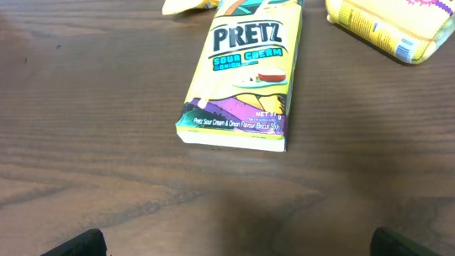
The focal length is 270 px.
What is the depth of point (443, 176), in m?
0.175
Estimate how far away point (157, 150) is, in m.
0.214
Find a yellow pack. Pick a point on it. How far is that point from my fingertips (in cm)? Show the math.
Where the fingertips would meet: pixel (233, 250), depth ≈ 9.5 cm
Yellow pack: pixel (237, 104), depth ≈ 18.9 cm
Ahead = object depth - fingertip depth = 18.9 - 9.5 = 9.4 cm
Right of the fingertips ≈ 0.3 cm
Down from the fingertips ≈ -6.7 cm
Total distance = sqrt(ahead^2 + right^2 + down^2) = sqrt(9.4^2 + 0.3^2 + (-6.7)^2) = 11.5 cm
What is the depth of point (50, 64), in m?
0.281
